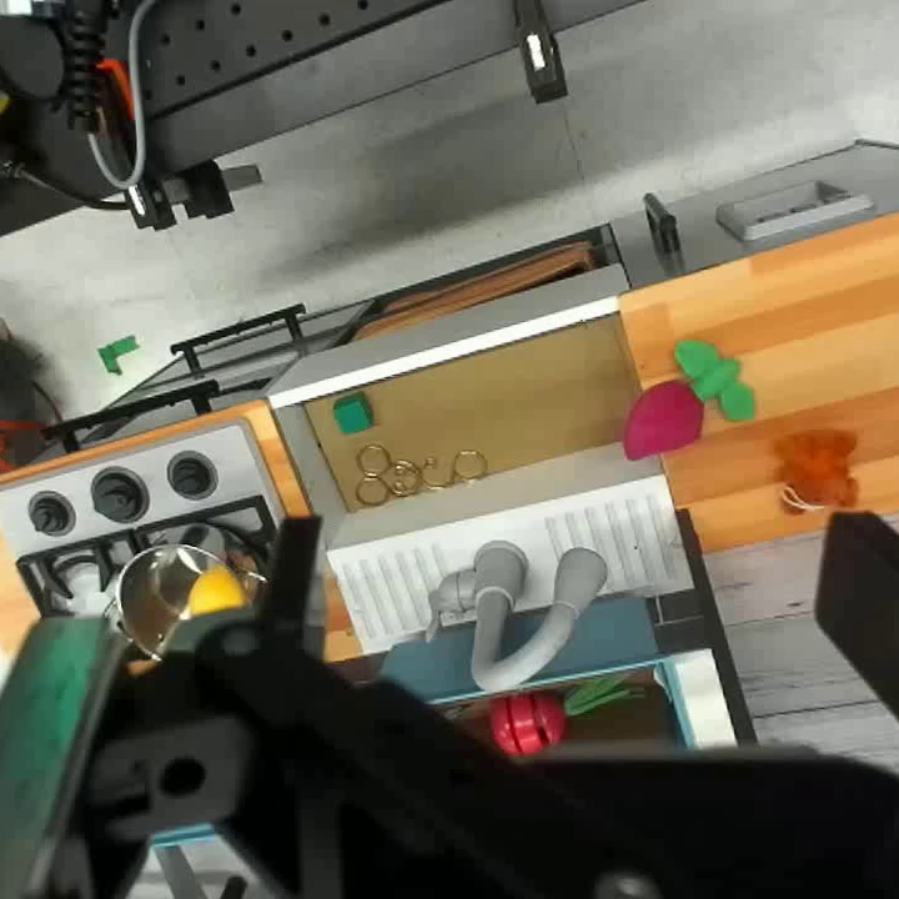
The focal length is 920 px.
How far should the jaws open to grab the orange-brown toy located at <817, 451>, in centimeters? about 5.2 centimeters
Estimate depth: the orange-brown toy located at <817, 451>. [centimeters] about 73.0 centimeters
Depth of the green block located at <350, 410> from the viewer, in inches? about 36.4 inches
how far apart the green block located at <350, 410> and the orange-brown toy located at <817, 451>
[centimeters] about 43.5 centimeters
